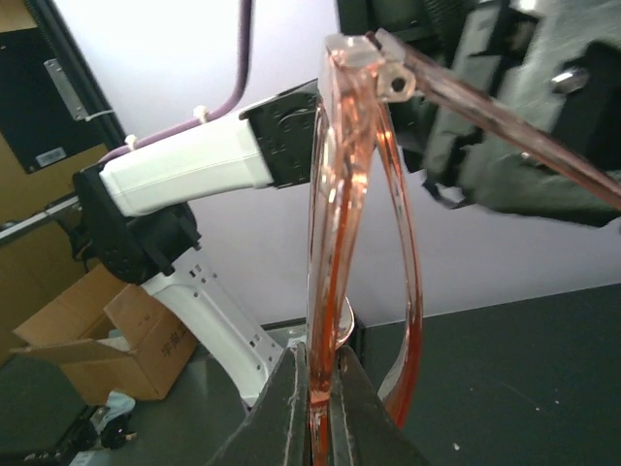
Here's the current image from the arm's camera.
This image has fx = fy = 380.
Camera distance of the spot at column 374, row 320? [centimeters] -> 79.4 centimeters.
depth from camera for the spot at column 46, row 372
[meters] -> 0.963 meters.
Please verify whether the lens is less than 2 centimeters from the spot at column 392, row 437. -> No.
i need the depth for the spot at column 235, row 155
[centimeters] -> 26.4 centimeters.
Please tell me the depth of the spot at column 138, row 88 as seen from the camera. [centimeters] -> 63.7 centimeters.
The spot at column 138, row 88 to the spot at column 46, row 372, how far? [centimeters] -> 78.3 centimeters.
